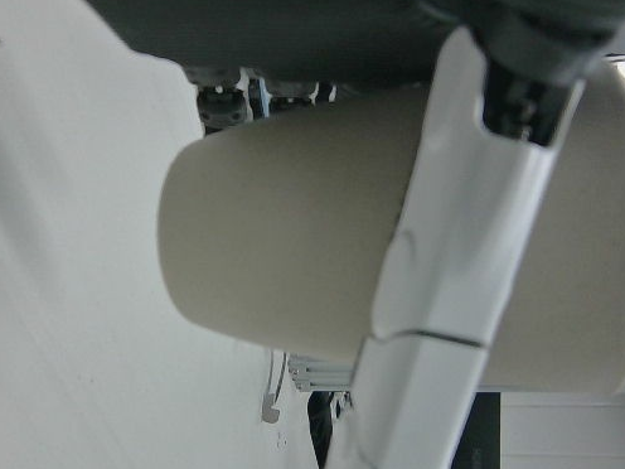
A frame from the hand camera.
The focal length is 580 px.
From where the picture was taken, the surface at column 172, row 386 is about 461 millimeters away.
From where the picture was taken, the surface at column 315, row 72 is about 99 millimeters away.
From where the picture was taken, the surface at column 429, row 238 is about 79 millimeters away.
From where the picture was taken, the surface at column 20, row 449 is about 287 millimeters away.
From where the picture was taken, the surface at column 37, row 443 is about 299 millimeters away.
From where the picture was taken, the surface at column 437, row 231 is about 78 millimeters away.
